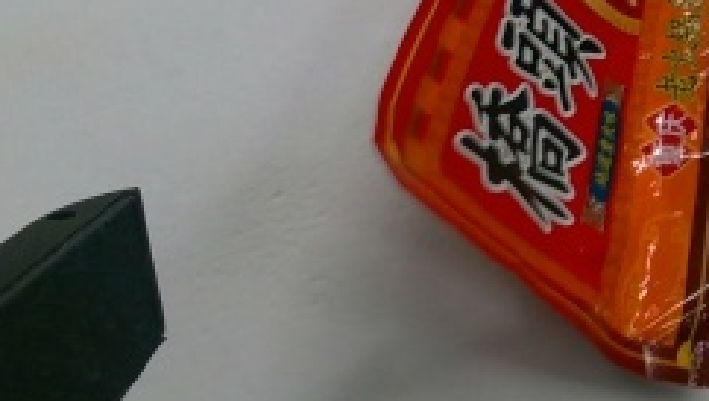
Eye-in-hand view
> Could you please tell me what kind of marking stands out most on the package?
It has large black Chinese characters outlined in white.
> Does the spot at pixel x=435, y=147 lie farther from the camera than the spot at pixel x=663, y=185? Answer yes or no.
No.
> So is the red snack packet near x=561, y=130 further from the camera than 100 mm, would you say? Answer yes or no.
Yes.
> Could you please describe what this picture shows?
A red and orange package with Chinese writing lies on a pale surface at the right, while a dark, angular object, probably part of the gripper, juts in from the lower left.
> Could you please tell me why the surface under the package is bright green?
It's actually a pale greyish white.
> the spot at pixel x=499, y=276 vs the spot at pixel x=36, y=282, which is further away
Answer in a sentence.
Between the spot at pixel x=36, y=282 and the spot at pixel x=499, y=276, the one that lies farther from the camera is the spot at pixel x=499, y=276.
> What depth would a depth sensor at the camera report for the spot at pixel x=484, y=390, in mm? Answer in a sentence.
The distance between the lens and the spot at pixel x=484, y=390 is 132 mm.
